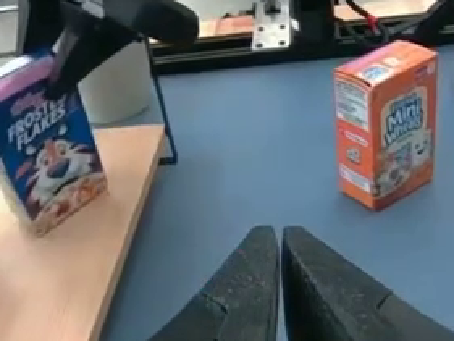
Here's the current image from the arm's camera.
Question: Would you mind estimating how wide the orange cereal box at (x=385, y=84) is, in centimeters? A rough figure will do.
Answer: 8 cm or so.

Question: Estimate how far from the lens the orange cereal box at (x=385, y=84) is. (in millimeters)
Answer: 381 mm from the camera.

